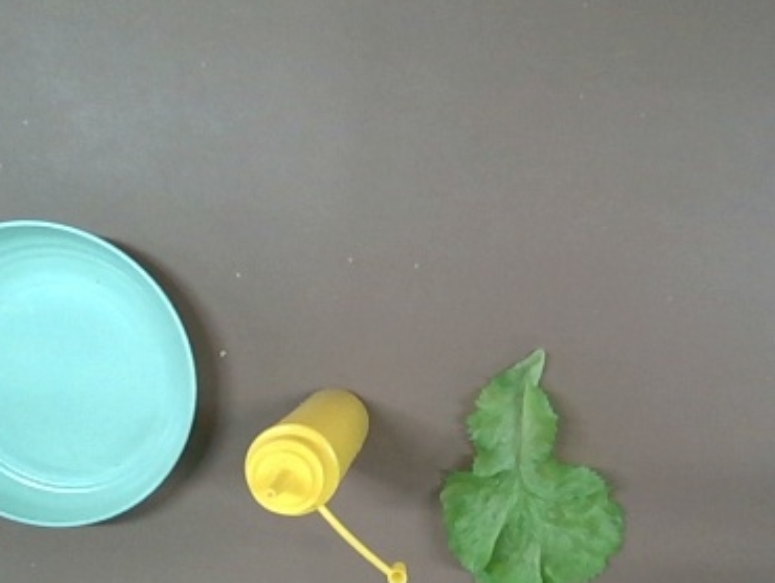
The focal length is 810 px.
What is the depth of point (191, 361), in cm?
51.4
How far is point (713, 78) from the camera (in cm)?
50.3
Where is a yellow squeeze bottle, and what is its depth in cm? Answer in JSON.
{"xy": [298, 462], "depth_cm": 39.6}
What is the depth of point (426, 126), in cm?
51.0
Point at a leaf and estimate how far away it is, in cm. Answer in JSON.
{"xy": [535, 525], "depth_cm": 54.5}
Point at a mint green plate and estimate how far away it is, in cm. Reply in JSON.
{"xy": [42, 357], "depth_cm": 53.5}
